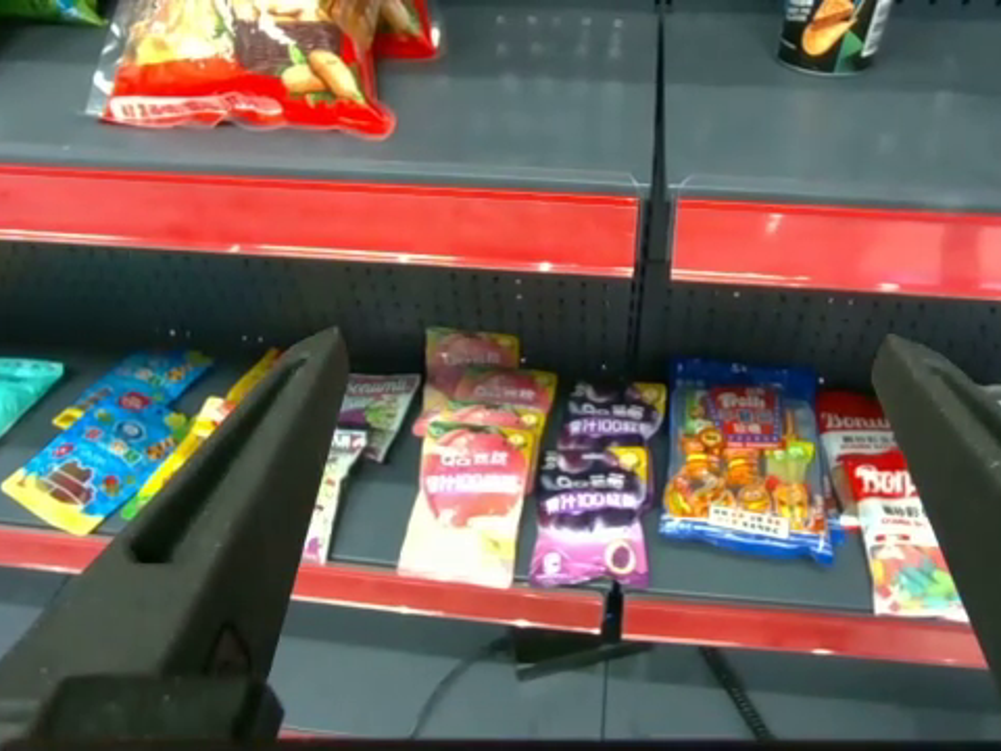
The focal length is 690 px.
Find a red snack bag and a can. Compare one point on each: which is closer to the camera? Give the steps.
Red snack bag: pixel (261, 63), depth ≈ 39.2 cm
Can: pixel (849, 42), depth ≈ 43.9 cm
Comparison: 39.2 < 43.9
Answer: red snack bag
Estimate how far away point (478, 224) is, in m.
0.357
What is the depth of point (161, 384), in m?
0.817
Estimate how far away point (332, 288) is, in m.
0.800
